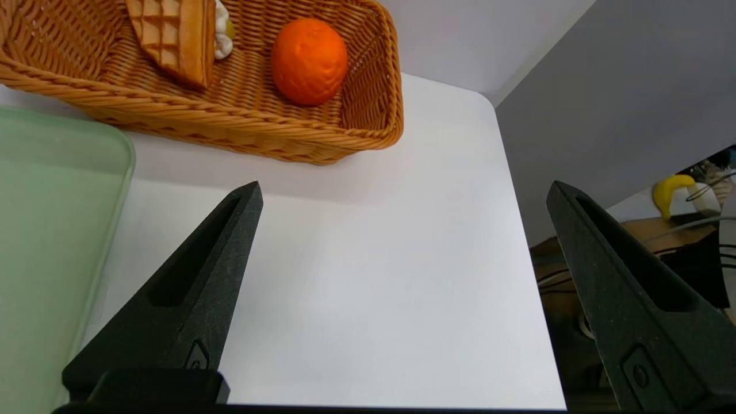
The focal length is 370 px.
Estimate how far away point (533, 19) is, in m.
0.435
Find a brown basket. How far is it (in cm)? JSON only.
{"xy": [72, 58], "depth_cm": 30.3}
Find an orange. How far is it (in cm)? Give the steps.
Pixel: (310, 52)
Edge pixels: (271, 61), (347, 61)
Size in the image = 347 - 271 = 76 px
Actual size ≈ 7.1 cm
Depth = focal length × actual size / size in the image = 370 × 7.1 / 76 = 34.6 cm
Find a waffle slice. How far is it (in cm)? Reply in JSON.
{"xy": [172, 22], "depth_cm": 31.9}
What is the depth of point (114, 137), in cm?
31.1
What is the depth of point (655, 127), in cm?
60.3
